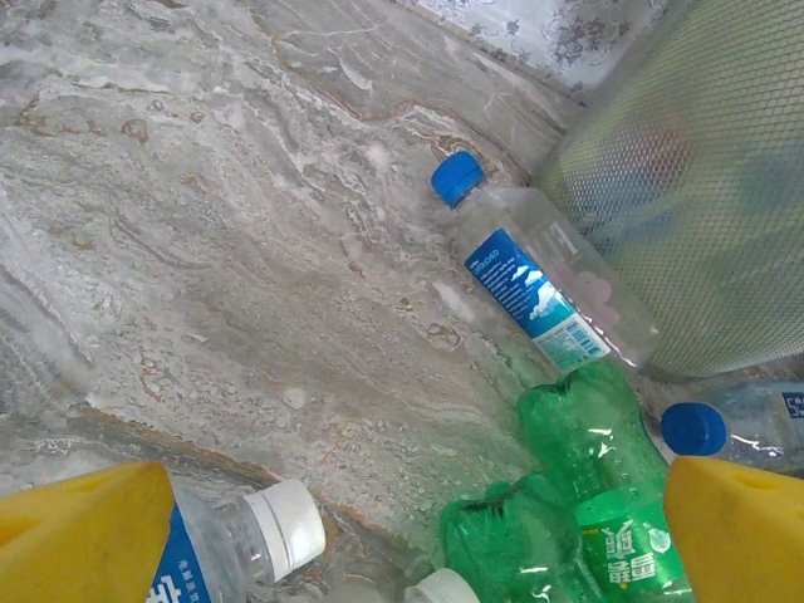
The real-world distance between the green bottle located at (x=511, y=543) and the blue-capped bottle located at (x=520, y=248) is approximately 5.8 inches.
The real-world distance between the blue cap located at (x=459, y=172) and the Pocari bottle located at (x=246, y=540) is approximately 8.6 inches.
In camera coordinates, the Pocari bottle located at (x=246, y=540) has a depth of 6.4 inches.
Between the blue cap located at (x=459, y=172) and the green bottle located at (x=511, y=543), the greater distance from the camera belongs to the blue cap.
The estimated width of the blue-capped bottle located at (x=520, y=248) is 2.4 inches.
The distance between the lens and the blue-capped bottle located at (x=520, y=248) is 10.6 inches.
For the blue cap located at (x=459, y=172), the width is 1.2 inches.
